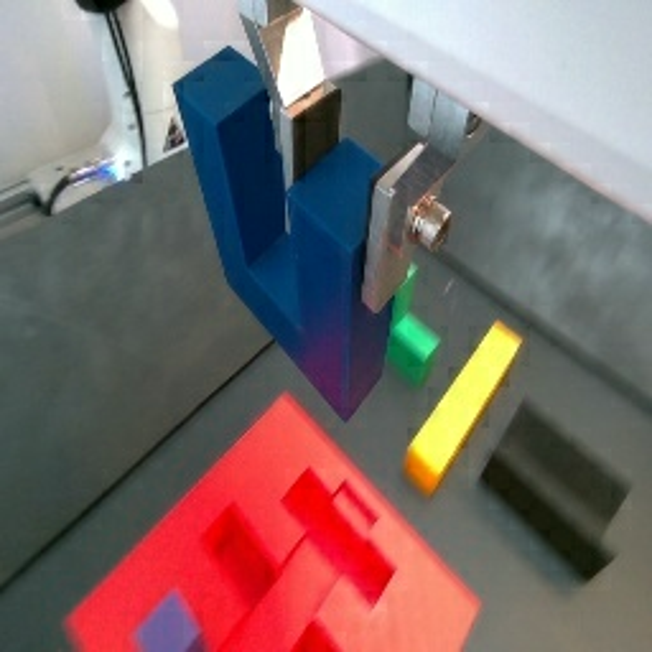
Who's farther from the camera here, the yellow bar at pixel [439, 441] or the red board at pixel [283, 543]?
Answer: Farther: the yellow bar
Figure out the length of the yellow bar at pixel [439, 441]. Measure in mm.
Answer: Best guess, 209 millimetres.
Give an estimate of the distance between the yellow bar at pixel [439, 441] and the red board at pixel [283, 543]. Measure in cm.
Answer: approx 18.5 centimetres
